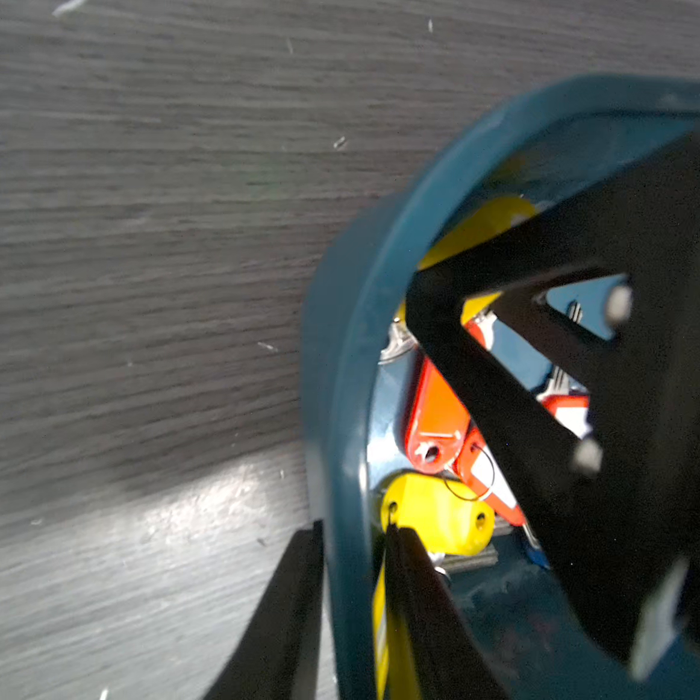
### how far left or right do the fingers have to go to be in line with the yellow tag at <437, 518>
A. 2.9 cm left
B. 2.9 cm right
B

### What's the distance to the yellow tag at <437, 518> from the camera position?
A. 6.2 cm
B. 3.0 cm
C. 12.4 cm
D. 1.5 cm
C

